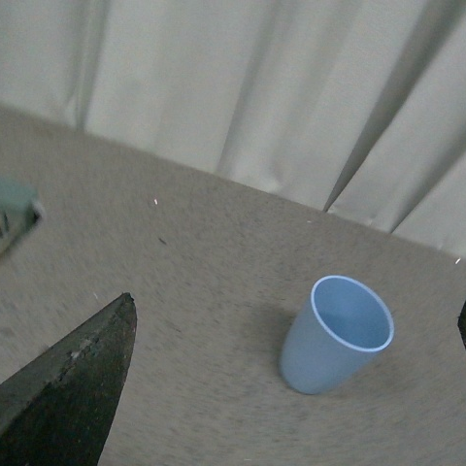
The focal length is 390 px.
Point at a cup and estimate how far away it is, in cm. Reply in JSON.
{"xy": [342, 327], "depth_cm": 38.3}
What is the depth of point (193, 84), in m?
0.520
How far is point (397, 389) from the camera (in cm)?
43.0
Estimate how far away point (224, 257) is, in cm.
48.3
